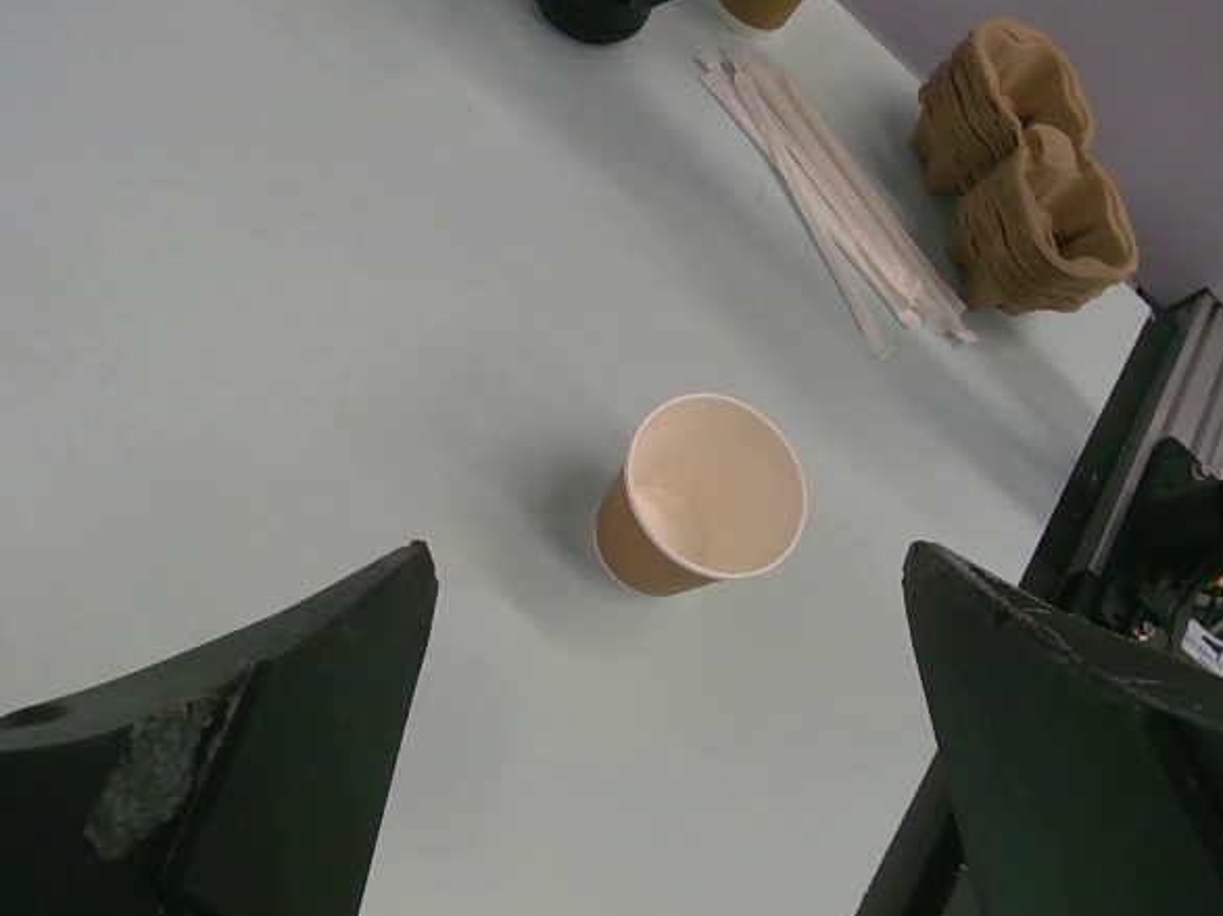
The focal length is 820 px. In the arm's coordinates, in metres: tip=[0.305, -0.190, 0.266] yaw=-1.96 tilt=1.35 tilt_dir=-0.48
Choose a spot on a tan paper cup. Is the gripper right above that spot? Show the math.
Tan paper cup: pixel (706, 499)
Where the gripper would land: (462, 739)
Error right in the picture ≈ 0.114 m
Error up in the picture ≈ 0.127 m
Picture right, in the arm's axes = (cos(yaw), sin(yaw)) = (cos(-1.96), sin(-1.96)) = (-0.379, -0.925)
Picture up, in the arm's axes = (-sin(yaw), cos(yaw)) = (0.925, -0.379)
Move = error right · picture right + error up · picture up = 0.114 · (-0.379, -0.925) + 0.127 · (0.925, -0.379) = (0.074, -0.154) m
New position = tip + move = (0.305, -0.190) + (0.074, -0.154) = (0.379, -0.344) m
Distance to move = √(0.074² + (-0.154)²) = 0.171 m
Lined up (within 0.02 m)? 0.171 ≥ 0.02, so no
